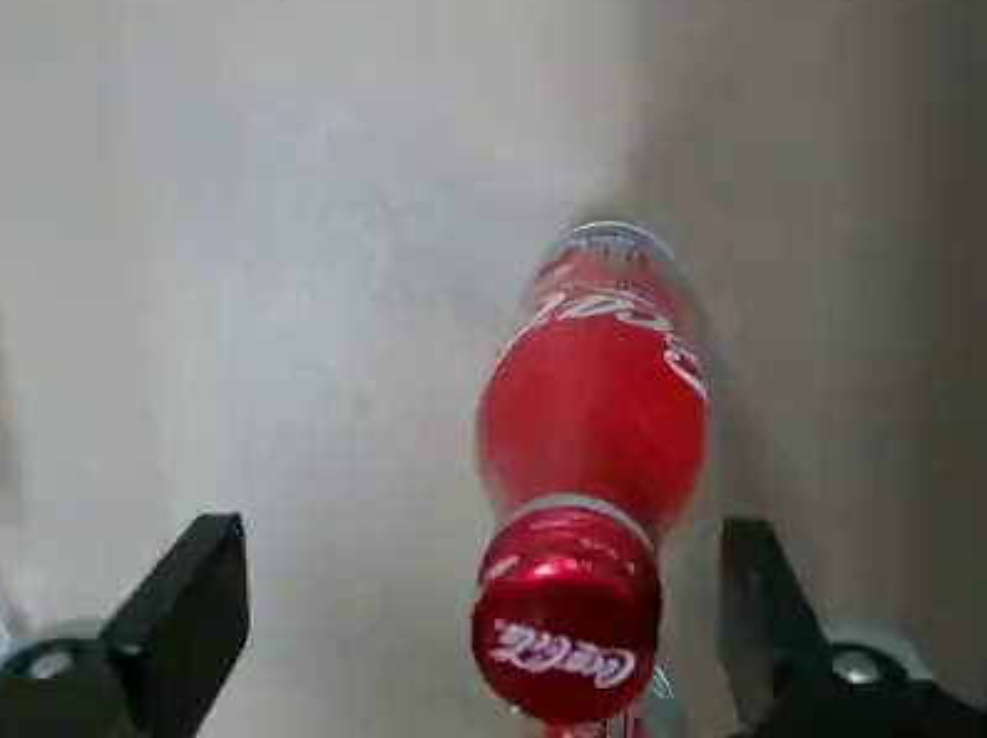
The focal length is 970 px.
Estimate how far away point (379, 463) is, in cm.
33.6
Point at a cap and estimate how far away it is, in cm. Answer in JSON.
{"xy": [565, 624], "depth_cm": 13.7}
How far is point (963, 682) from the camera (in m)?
0.33
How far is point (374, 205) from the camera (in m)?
0.32
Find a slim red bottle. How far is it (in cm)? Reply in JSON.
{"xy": [592, 406], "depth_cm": 18.0}
